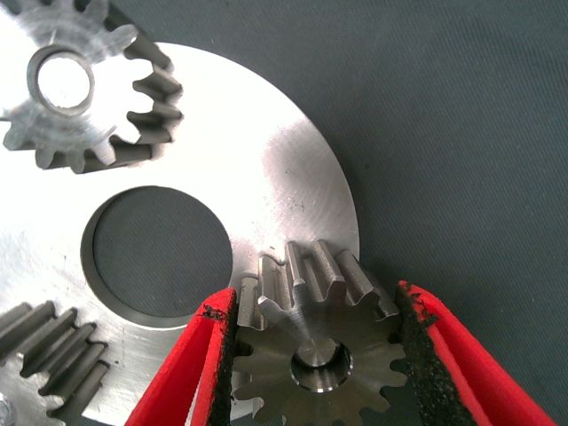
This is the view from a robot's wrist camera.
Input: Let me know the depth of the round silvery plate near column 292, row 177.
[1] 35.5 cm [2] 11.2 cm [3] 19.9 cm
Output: 2
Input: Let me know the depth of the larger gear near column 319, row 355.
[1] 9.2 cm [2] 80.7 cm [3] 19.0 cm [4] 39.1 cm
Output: 1
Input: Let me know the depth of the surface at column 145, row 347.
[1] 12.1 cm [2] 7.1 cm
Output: 1
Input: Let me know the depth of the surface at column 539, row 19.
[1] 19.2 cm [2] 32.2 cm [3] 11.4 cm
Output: 3
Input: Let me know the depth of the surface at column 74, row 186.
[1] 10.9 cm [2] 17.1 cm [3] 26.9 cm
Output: 1
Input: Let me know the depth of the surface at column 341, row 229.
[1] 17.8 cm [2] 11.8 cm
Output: 2
